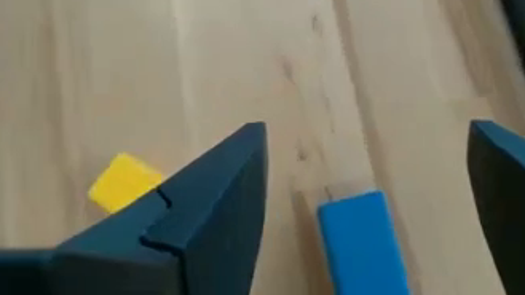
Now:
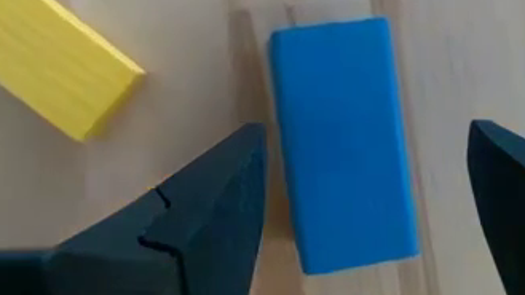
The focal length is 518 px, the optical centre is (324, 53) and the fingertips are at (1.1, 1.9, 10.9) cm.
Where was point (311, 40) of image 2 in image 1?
[343, 209]
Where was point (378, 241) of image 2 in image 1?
out of view
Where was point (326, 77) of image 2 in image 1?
[353, 229]
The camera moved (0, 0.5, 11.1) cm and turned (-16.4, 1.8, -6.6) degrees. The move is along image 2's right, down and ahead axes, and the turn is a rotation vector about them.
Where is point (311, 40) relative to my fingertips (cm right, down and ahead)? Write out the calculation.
In image 1: (343, 209)
Lens distortion: small, but the point shifts too little to triangulate reliably
Depth by eye ≈ 12.5 cm
Right of the camera = (x - centre x) · depth / focal length = (311 - 324) · 12.5 / 518 = -0.3 cm
Down from the camera = (y - centre y) · depth / focal length = (40 - 53) · 12.5 / 518 = -0.3 cm
From the fingertips = (right, down, depth) - fingertips = (-0.3, -0.3, 12.5) - (1.1, 1.9, 10.9) = (-1.4, -2.2, 1.6) cm
If I closed now, would that point be between the fingertips? no
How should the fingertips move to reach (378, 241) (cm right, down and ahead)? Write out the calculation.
In image 1: out of view, so can't triangulate
Depth by eye ≈ 12.5 cm
Right of the camera = (x - centre x) · depth / focal length = (378 - 324) · 12.5 / 518 = 1.3 cm
Down from the camera = (y - centre y) · depth / focal length = (241 - 53) · 12.5 / 518 = 4.5 cm
From the fingertips = (right, down, depth) - fingertips = (1.3, 4.5, 12.5) - (1.1, 1.9, 10.9) = (0.2, 2.6, 1.6) cm
If I closed now, would that point be between the fingertips? no
